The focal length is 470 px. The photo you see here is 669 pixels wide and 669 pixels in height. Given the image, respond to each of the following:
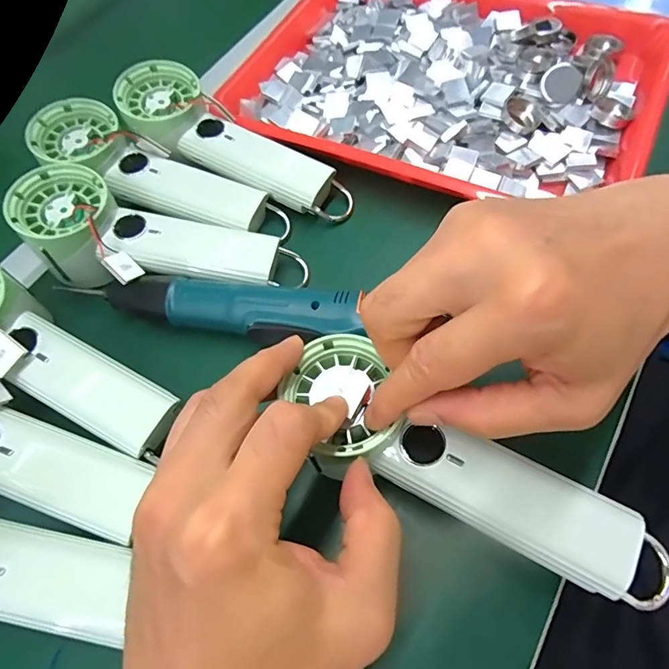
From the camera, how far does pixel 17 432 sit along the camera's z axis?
25.6cm

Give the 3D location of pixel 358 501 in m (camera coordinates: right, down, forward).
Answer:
(0.010, 0.067, 0.185)

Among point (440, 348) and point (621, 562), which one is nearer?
point (440, 348)

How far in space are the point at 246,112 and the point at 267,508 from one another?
346mm

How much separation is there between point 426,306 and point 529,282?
39 millimetres

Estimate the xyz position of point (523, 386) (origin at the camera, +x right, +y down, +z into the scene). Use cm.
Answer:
(7.5, 2.0, 18.4)

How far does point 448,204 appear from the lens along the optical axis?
34.2 centimetres

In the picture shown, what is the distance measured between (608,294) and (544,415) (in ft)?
0.166

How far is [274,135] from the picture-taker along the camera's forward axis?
364 millimetres

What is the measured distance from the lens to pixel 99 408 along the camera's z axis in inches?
10.50

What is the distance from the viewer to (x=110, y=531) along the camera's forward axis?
23.7 cm

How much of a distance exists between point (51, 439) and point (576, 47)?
1.684ft

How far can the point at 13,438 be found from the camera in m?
0.253

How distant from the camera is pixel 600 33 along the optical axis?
40.8 cm

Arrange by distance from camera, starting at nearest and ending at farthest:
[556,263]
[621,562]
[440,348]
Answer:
[556,263] < [440,348] < [621,562]

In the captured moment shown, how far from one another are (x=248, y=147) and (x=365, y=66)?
0.462ft

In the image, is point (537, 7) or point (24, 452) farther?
point (537, 7)

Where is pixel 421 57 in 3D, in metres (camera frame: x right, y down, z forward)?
(0.078, -0.246, 0.414)

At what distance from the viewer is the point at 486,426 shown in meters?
0.187

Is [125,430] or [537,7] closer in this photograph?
[125,430]

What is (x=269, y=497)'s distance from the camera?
15.2 cm

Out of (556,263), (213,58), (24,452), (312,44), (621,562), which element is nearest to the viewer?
(556,263)

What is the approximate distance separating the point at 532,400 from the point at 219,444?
0.396 ft
